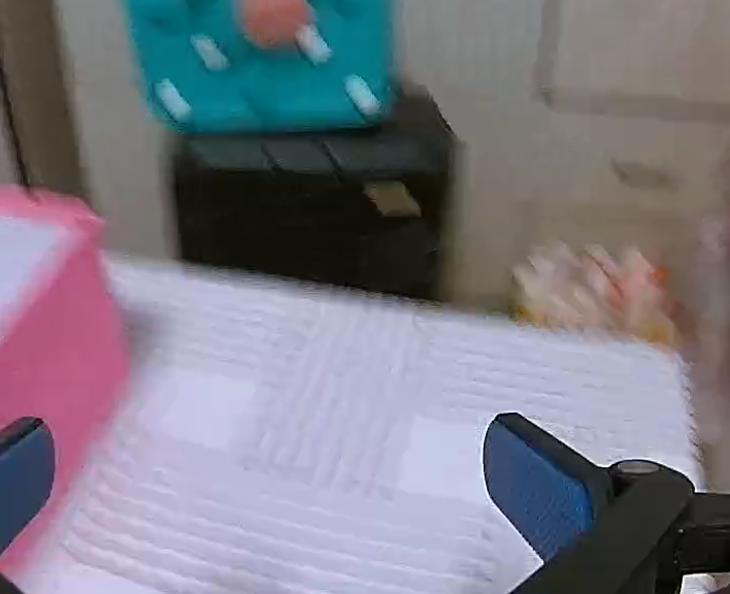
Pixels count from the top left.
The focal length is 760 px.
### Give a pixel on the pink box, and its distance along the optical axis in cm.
31,356, 29.5 cm

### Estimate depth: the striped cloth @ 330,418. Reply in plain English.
It's 39.3 cm away.

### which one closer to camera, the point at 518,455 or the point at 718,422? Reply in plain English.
The point at 518,455 is closest.

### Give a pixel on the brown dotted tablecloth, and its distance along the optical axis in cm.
I don't see a brown dotted tablecloth.

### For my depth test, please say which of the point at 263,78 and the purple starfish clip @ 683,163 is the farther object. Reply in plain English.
There isn't a purple starfish clip in this view.

